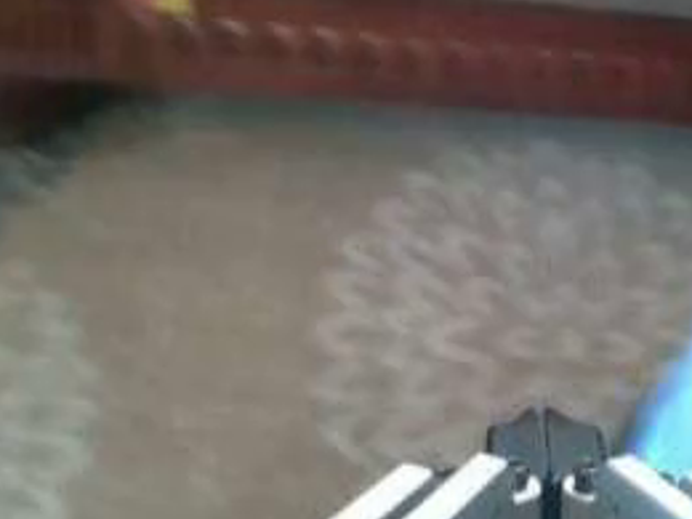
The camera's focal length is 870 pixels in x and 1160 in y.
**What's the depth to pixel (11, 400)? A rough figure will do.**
About 0.71 meters.

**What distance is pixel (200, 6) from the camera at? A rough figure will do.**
About 0.77 meters.

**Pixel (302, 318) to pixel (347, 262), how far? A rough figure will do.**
About 0.06 meters.

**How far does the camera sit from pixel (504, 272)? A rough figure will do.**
About 0.80 meters.

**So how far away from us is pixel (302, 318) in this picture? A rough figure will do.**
About 0.77 meters.

